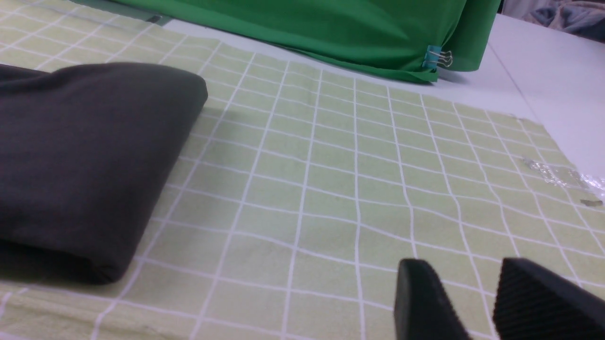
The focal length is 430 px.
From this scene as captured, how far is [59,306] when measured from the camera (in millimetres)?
240

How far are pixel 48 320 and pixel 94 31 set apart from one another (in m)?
0.421

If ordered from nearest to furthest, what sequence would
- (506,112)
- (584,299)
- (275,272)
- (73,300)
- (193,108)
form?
1. (584,299)
2. (73,300)
3. (275,272)
4. (193,108)
5. (506,112)

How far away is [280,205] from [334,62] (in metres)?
0.356

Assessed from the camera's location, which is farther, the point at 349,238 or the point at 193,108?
the point at 193,108

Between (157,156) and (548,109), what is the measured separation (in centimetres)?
63.2

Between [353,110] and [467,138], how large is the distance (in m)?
0.148

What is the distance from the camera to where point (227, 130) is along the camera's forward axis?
1.416 ft

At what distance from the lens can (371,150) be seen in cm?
46.5

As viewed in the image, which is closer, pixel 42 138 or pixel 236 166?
pixel 42 138

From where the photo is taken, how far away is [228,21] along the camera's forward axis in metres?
0.646

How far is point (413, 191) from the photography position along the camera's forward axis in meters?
0.419

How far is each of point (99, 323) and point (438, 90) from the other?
562mm

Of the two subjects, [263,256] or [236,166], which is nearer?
[263,256]

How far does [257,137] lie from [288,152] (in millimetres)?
37

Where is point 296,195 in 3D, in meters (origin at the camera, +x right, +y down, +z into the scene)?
(-0.013, 0.015, 0.373)

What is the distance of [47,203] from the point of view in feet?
0.817

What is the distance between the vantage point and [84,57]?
18.98 inches

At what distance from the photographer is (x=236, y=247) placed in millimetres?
308

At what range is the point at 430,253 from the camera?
1.152 ft

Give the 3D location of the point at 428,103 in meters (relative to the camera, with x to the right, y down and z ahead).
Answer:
(0.165, -0.105, 0.604)

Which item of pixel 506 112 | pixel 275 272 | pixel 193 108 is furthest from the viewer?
pixel 506 112

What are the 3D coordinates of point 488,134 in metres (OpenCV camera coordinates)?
(0.233, -0.057, 0.565)
